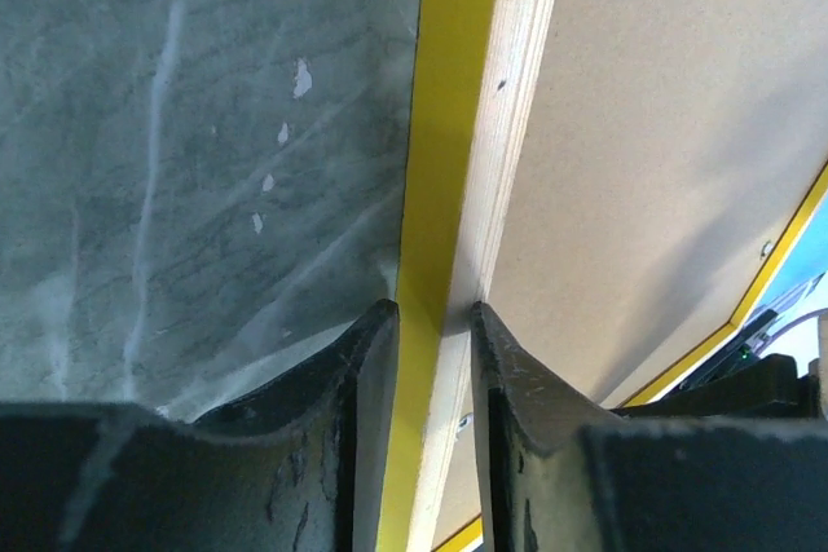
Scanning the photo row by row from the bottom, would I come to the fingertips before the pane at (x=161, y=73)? Yes.
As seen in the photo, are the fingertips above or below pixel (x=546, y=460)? The fingertips appear above pixel (x=546, y=460) in the photo.
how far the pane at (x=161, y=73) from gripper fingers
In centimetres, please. That's about 8.7 centimetres.
